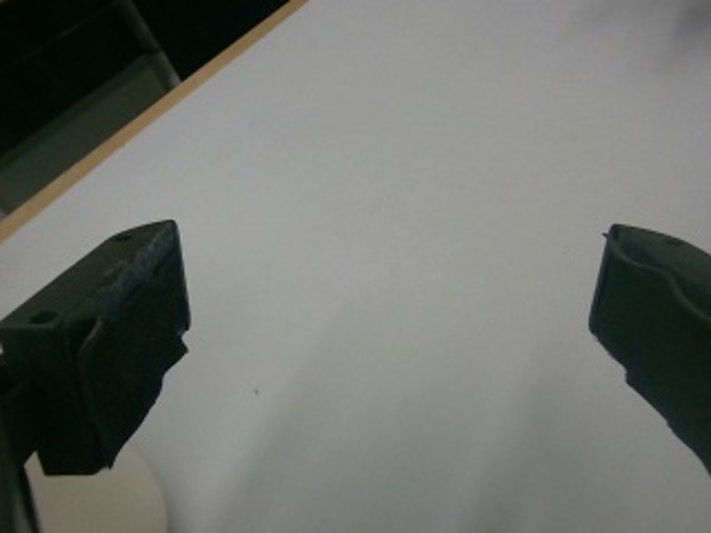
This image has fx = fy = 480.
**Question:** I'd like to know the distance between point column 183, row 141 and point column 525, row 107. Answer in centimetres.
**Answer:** About 26.3 centimetres.

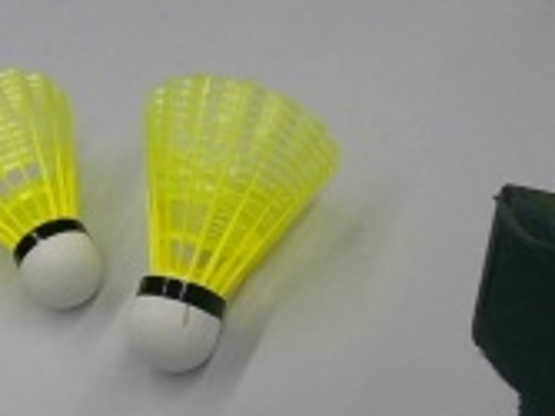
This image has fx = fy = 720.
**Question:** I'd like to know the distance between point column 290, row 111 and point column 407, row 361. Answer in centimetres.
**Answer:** About 8.0 centimetres.

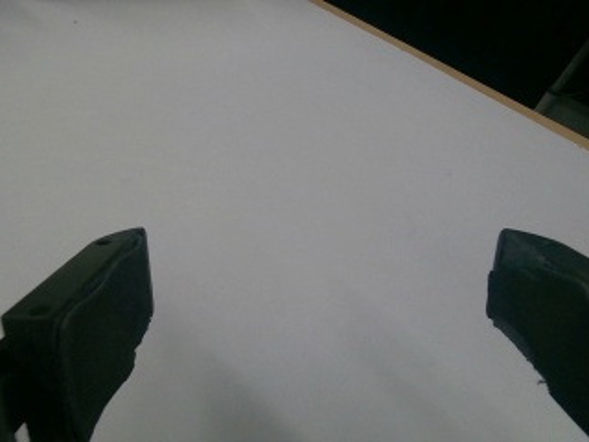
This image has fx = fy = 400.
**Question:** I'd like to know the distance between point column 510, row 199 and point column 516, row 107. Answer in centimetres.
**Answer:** About 24.5 centimetres.

